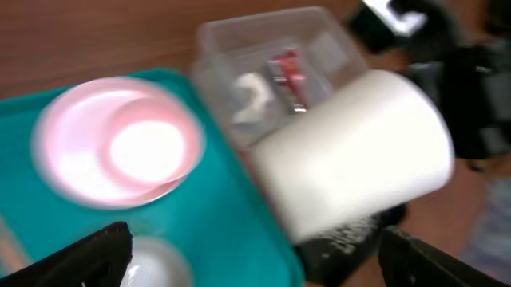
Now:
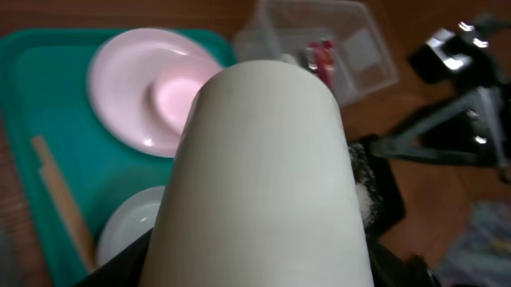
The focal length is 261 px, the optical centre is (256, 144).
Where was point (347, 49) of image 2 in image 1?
[314, 54]
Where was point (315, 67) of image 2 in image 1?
[284, 79]
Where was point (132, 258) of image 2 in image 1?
on the gripper
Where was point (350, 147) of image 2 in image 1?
hidden
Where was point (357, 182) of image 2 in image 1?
hidden
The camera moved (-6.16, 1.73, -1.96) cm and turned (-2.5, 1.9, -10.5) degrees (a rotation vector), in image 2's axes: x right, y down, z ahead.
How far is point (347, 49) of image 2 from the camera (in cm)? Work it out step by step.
In image 1: (314, 54)
Lens distortion: small
With the camera's turn undone = (314, 54) rotated by (2.5, -1.9, 10.5) degrees = (322, 53)
Disparity in x = 322 − 347 = -25 px
Pixels from centre = 322 − 256 = 66 px
Depth = (focal length × move right − pixels from centre × move ahead) ÷ disparity = (261 × (-6.16) − 66 × (-1.96)) ÷ (-25) = (-1607.76 − (-129.36)) ÷ (-25) = -1478.4 ÷ (-25) = 59.1 cm
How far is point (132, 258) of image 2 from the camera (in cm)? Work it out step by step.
In image 1: it moves with the camera, so can't triangulate
Depth ≈ 8.3 cm
